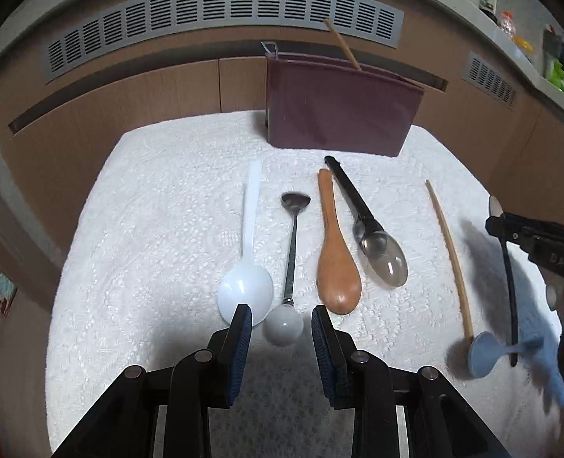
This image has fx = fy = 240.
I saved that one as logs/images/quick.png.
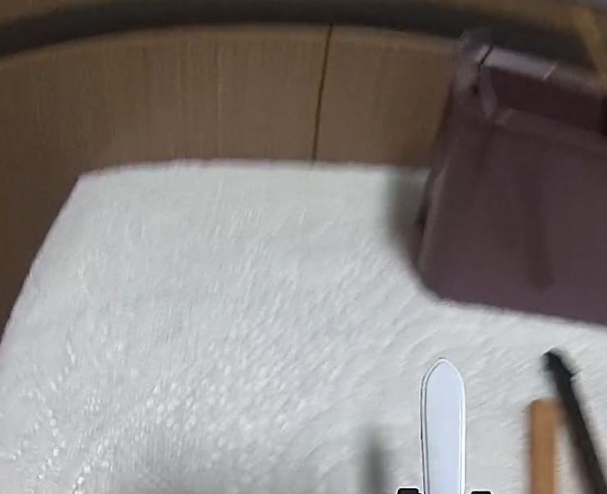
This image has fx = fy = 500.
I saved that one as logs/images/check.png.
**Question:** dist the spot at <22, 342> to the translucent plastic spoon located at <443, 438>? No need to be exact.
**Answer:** 8 inches.

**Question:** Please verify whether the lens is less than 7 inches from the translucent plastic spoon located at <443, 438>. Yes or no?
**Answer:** Yes.

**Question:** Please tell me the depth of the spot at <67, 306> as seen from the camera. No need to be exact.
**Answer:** 9 inches.

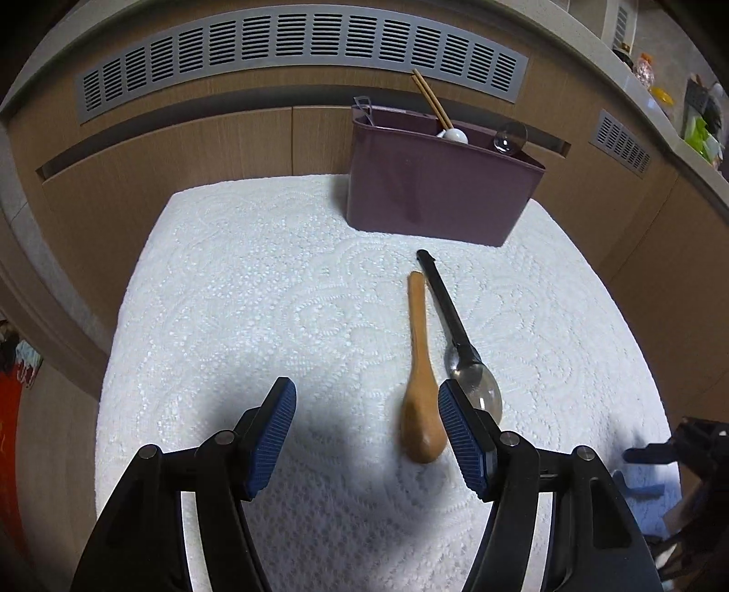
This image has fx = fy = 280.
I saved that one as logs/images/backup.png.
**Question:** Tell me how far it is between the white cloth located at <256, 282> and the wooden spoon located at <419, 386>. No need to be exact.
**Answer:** 6 inches.

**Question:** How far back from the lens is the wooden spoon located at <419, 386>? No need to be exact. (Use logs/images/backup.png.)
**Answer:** 6 inches.

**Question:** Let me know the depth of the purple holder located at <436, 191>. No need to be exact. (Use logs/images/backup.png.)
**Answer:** 9 inches.

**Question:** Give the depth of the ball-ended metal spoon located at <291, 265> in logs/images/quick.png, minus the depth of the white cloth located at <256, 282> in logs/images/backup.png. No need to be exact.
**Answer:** -2 inches.

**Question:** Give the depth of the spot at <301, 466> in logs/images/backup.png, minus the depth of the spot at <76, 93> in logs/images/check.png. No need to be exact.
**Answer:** -7 inches.

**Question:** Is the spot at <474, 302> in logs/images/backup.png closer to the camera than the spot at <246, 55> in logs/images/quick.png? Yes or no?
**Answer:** Yes.

